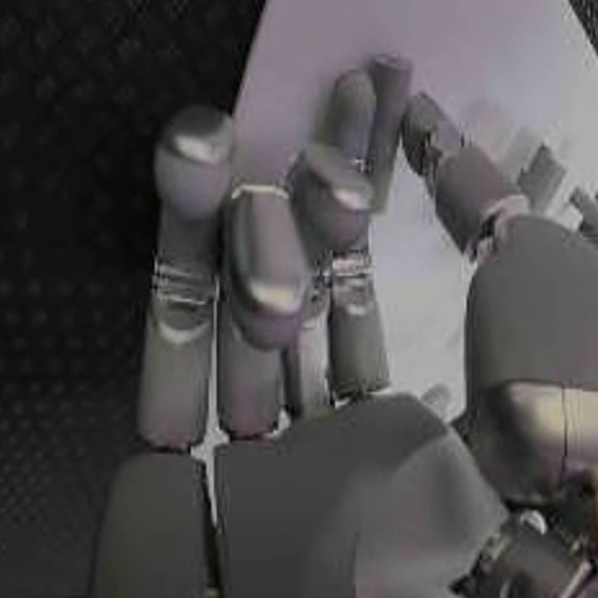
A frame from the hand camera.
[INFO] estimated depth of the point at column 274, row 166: 11.9 cm
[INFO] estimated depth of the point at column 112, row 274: 12.8 cm
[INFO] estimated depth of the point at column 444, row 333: 26.3 cm
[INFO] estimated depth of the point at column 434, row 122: 10.5 cm
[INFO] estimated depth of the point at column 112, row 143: 10.0 cm
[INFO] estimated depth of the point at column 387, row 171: 12.6 cm
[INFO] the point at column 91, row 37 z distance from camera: 8.0 cm
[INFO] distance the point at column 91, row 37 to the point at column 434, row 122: 11.1 cm
